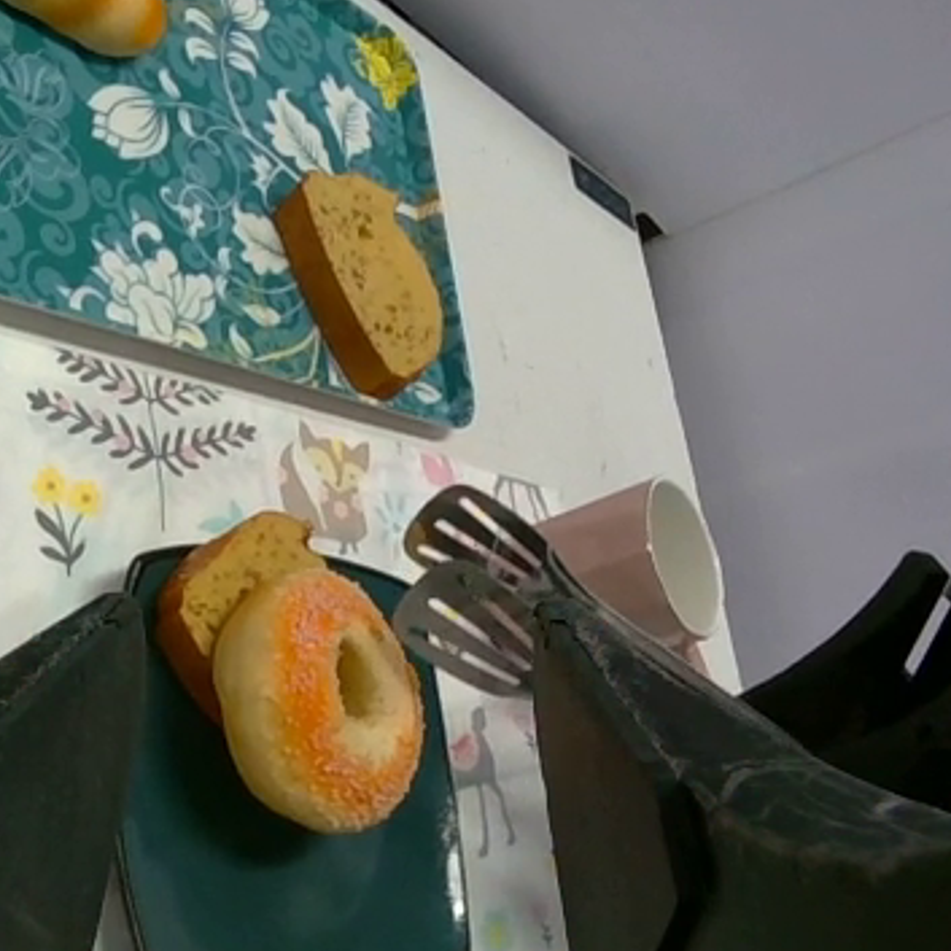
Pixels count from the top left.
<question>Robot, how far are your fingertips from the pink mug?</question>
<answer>Something like 14.9 inches.</answer>
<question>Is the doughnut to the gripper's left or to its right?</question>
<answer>I'd say left.</answer>
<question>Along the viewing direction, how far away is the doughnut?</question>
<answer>Somewhere near 14.2 inches.</answer>
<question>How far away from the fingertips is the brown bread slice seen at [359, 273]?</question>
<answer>15.7 inches from the fingertips.</answer>
